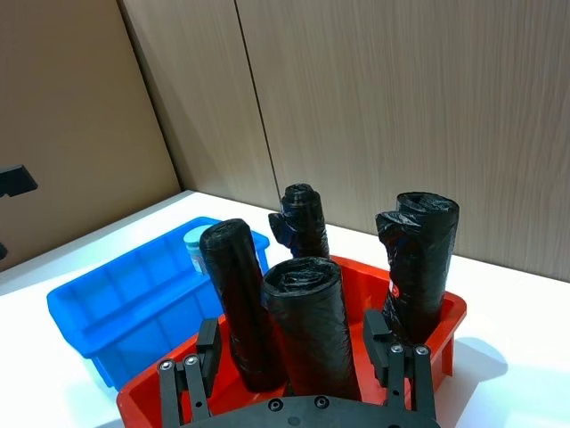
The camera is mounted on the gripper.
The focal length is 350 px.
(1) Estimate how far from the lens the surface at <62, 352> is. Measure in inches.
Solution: 17.5 in.
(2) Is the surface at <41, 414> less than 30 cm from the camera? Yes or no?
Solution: No.
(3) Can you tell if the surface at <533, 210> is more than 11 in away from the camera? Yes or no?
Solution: Yes.
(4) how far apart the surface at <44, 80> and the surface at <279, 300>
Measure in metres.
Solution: 0.793 m.
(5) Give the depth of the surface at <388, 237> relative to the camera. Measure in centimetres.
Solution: 26.8 cm.
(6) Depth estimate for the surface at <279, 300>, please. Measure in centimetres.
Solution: 19.5 cm.
